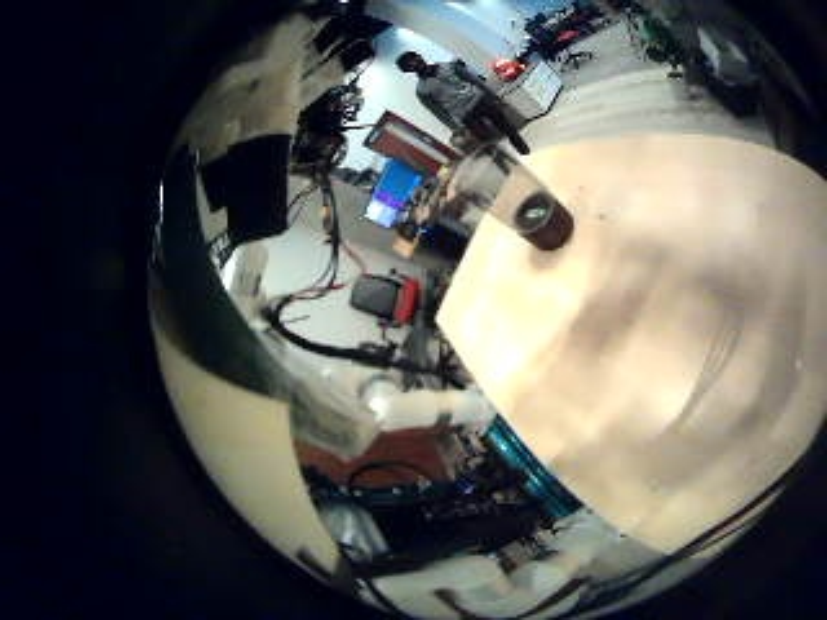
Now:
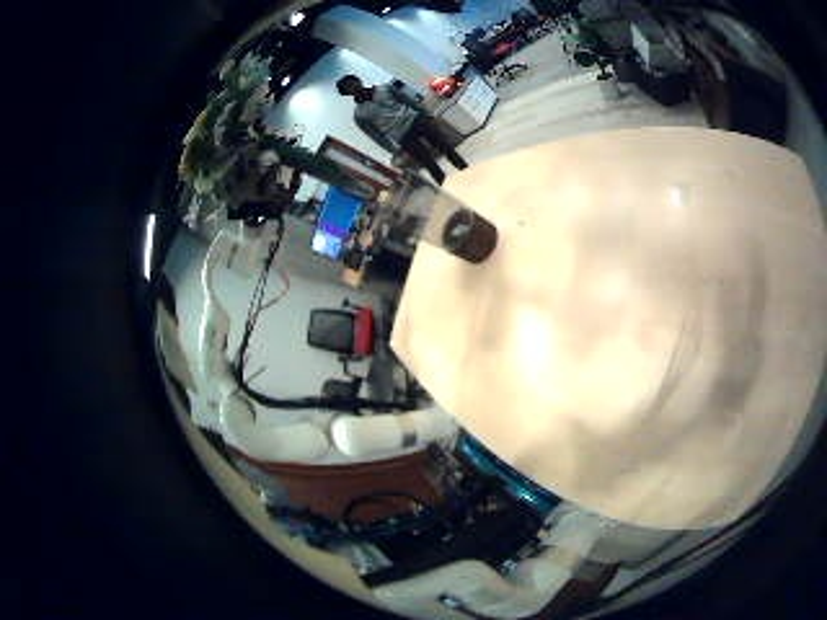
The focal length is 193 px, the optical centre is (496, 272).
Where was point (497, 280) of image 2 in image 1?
[562, 270]
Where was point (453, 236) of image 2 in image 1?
[527, 218]
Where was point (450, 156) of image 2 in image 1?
[513, 138]
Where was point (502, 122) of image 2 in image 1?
[565, 110]
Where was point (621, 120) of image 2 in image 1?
[691, 123]
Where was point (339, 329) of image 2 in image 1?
[383, 295]
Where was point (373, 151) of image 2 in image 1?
[432, 128]
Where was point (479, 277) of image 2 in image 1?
[543, 265]
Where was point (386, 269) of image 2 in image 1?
[438, 245]
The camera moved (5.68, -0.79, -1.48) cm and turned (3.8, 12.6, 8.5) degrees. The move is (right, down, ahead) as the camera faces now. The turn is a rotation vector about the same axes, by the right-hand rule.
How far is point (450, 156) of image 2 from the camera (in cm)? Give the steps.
Match in image 1: (513, 138)
Lens distortion: too large to triangulate
Depth by eye: about 173.6 cm
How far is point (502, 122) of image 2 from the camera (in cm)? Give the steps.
Match in image 1: (565, 110)
Lens distortion: too large to triangulate
Depth by eye: about 202.9 cm
